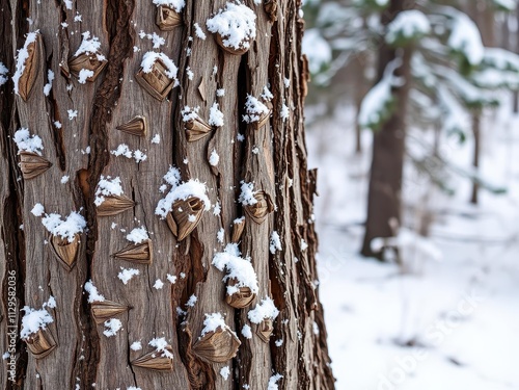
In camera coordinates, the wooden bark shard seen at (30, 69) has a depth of 70.0cm.
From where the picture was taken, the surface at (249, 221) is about 74.4cm away.
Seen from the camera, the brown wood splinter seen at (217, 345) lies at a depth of 71.3cm.
